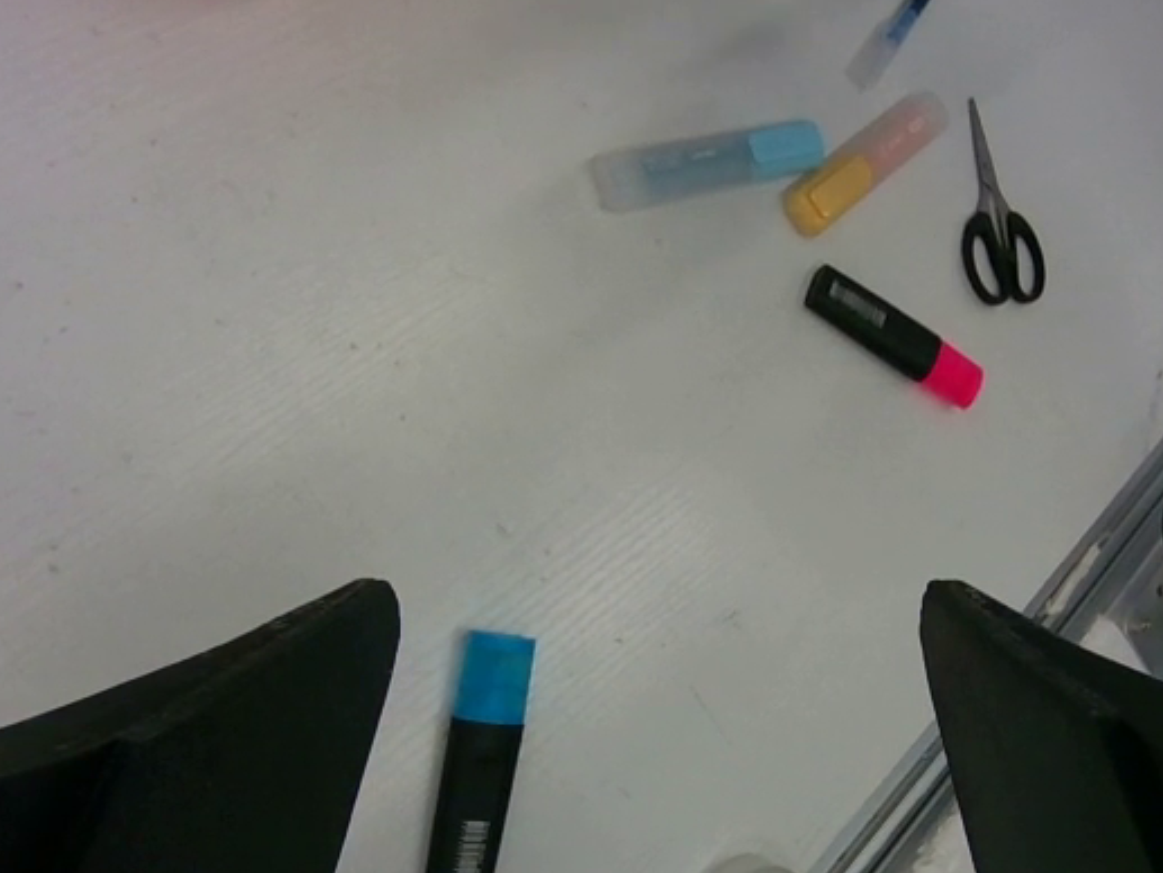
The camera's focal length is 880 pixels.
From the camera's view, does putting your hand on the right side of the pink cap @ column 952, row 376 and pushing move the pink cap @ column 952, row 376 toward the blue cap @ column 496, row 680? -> yes
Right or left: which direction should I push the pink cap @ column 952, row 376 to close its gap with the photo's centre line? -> left
